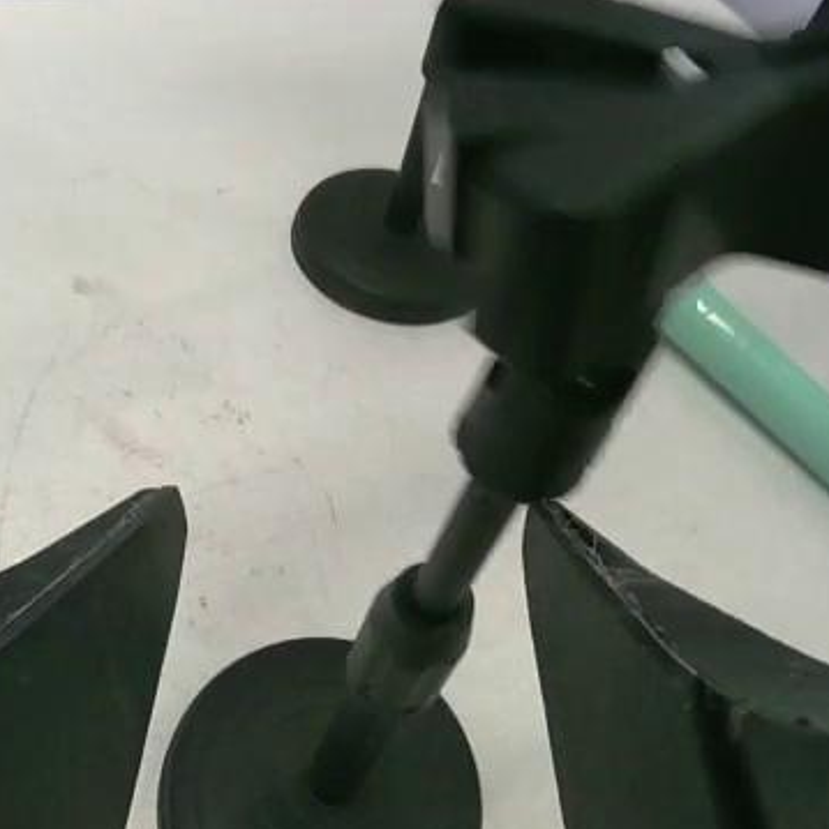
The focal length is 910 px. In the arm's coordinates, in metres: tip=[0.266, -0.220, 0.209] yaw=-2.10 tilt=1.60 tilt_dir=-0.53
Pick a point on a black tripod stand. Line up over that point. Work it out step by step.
Black tripod stand: at (319, 793)
Where the gripper would land: (348, 514)
Gap right in the image ≈ 0.025 m, after correcting for the viewing angle (in raw pixels, the point is left of the landing spot)
Gap up in the image ≈ 0.011 m, after correcting for the viewing angle (in raw pixels, the point is below the landing spot)
Image right, in the arm's axes = (cos(yaw), sin(yaw)) = (cos(-2.10), sin(-2.10)) = (-0.505, -0.863)
Image up, in the arm's axes = (-sin(yaw), cos(yaw)) = (0.863, -0.505)
Move = gap right × image right + gap up × image up = 0.025 × (-0.505, -0.863) + 0.011 × (0.863, -0.505) = (-0.003, -0.027) m
Target = tip + move = (0.266, -0.220) + (-0.003, -0.027) = (0.263, -0.247) m
Length of the move = √((-0.003)² + (-0.027)²) = 0.027 m
Lined up before the move (within 0.02 m)? 0.027 ≥ 0.02, so no
